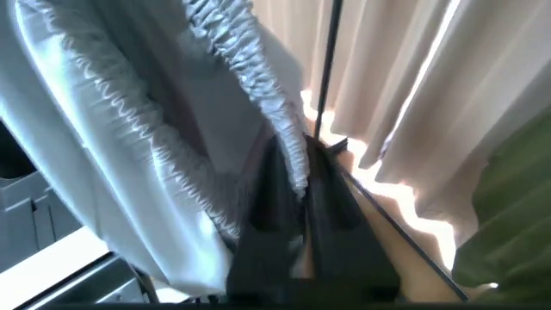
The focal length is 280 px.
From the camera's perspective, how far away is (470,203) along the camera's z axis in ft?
2.494

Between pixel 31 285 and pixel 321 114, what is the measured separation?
2.906 feet

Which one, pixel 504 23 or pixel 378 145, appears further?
pixel 378 145

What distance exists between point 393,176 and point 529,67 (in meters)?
0.561

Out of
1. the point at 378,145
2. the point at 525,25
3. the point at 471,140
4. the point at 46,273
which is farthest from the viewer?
the point at 378,145

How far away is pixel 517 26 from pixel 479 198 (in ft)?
1.058

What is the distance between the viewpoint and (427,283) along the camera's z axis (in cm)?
88.0

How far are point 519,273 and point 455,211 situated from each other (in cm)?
57.2

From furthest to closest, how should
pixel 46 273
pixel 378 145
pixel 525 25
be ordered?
pixel 378 145 → pixel 525 25 → pixel 46 273

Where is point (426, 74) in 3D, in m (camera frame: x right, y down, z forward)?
(0.356, -0.187, 0.635)

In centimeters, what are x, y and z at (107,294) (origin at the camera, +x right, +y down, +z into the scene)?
(-19.5, 16.4, 32.2)

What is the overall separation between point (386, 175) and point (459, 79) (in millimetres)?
476

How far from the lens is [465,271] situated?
497 millimetres

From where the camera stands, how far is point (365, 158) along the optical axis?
3.349 ft

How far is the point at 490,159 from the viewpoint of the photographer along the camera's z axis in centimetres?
61.4

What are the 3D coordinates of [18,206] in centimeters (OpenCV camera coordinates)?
(-33.4, 6.7, 35.9)

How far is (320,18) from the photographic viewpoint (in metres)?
0.758

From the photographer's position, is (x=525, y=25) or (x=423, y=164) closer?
(x=525, y=25)

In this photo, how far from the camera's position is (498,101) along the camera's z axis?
0.550 m

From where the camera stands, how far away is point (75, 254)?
1.038 feet

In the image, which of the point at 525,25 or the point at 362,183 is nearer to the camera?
the point at 525,25

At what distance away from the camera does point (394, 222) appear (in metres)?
0.981

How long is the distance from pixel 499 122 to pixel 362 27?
365 mm
